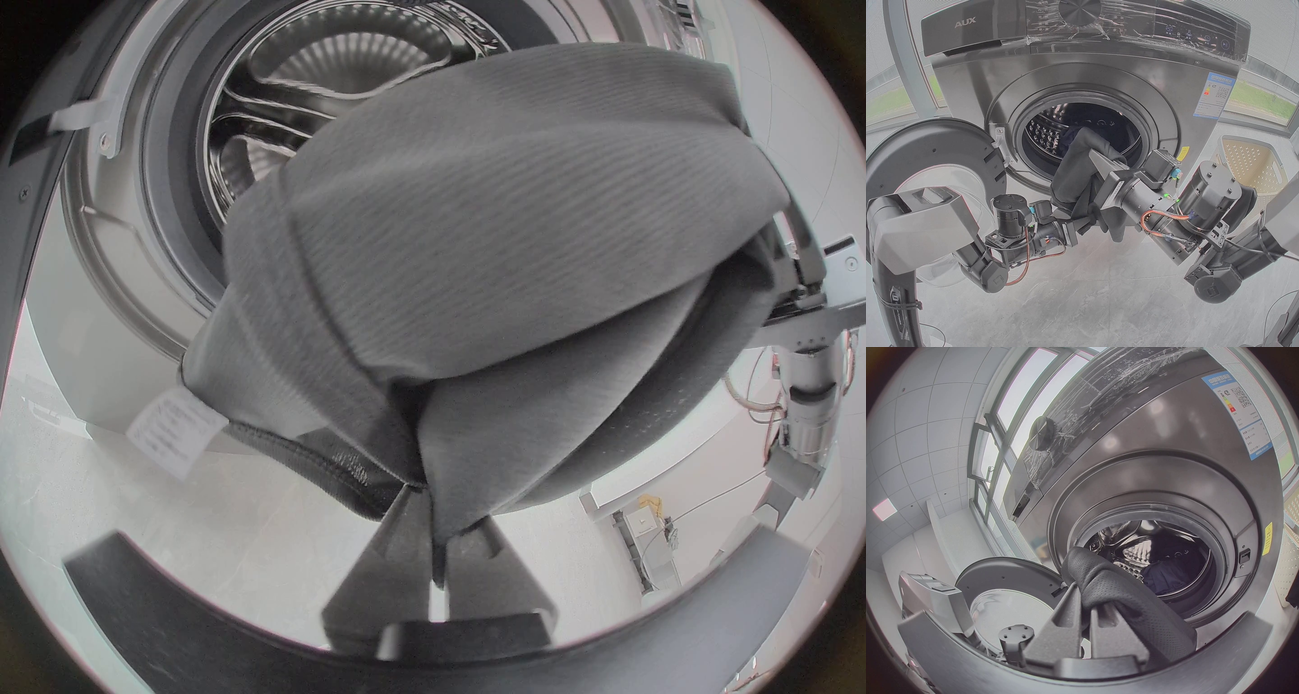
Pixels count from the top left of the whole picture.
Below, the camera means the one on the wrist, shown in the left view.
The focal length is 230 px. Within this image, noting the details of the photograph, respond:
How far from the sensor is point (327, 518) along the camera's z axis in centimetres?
35.0

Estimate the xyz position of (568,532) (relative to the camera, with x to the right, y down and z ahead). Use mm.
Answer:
(705, 966, 912)

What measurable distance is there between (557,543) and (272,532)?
114.7cm

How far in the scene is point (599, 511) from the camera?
1176 millimetres

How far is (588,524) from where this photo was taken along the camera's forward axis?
111.8 cm

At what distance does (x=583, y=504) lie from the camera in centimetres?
124.9

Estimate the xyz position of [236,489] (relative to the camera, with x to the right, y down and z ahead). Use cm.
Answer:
(-31.9, 23.1, 27.0)

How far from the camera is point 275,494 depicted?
314 millimetres

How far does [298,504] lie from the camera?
33.1 centimetres

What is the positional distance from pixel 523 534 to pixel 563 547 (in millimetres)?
393

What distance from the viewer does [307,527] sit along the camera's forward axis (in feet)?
1.026

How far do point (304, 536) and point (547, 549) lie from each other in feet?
3.142

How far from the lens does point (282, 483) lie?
335 mm
